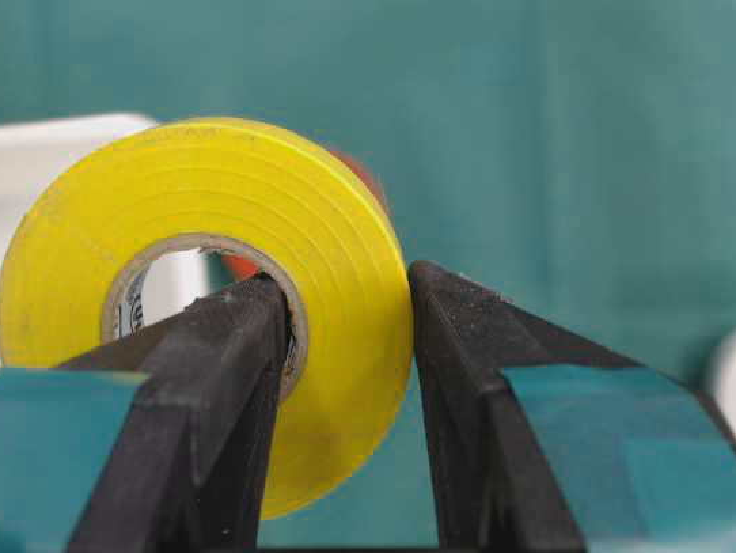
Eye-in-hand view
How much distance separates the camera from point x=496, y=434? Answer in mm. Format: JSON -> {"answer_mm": 88}
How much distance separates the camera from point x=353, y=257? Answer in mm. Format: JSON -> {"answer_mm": 149}
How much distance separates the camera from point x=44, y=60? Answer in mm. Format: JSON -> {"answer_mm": 420}
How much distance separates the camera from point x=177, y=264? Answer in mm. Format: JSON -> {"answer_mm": 381}
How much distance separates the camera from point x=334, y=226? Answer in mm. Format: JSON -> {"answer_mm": 147}
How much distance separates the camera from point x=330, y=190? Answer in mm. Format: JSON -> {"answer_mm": 146}
